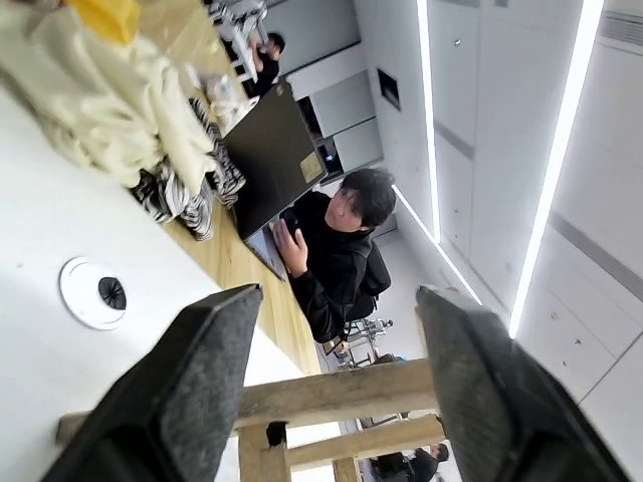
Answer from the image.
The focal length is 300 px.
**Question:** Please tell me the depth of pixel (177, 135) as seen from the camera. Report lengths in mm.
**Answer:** 336

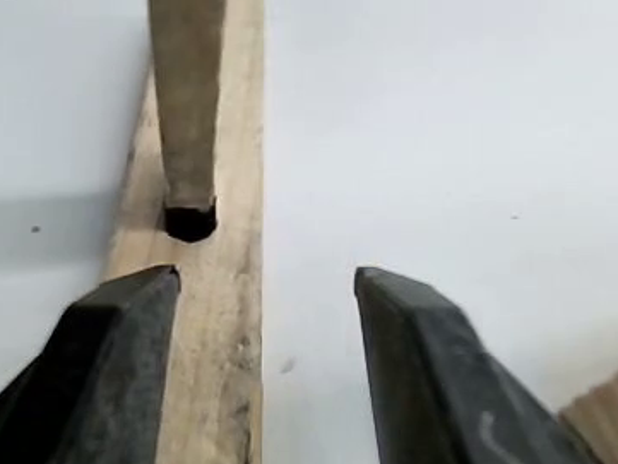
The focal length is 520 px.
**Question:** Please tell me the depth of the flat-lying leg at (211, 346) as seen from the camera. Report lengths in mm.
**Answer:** 104

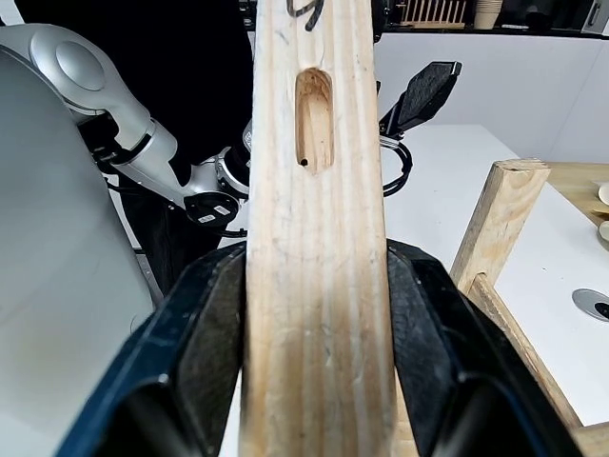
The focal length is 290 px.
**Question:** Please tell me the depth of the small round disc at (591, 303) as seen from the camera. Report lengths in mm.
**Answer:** 408

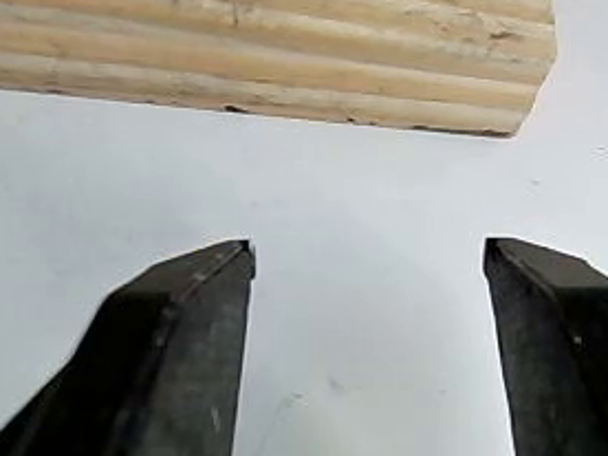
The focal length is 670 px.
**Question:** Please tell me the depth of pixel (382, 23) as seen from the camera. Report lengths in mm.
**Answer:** 132

